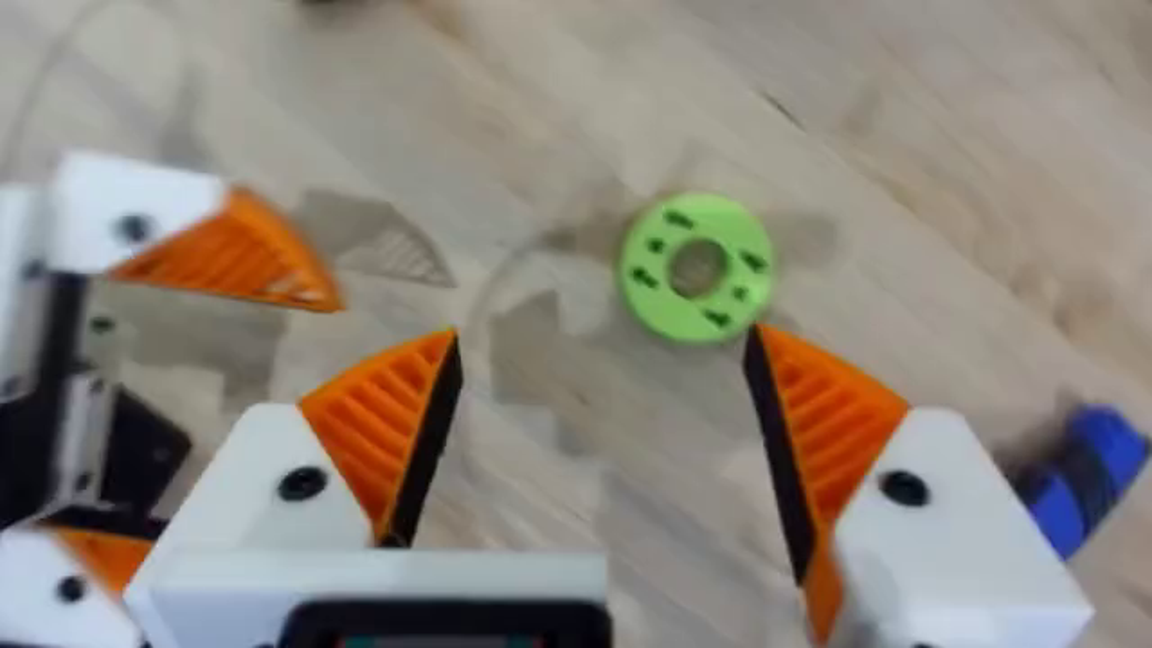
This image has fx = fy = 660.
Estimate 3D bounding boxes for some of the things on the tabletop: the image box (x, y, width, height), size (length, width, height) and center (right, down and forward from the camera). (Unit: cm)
- green ring: [617, 193, 157, 151]; [8.9, 8.4, 2.1]; [7.0, -3.4, 39.2] cm

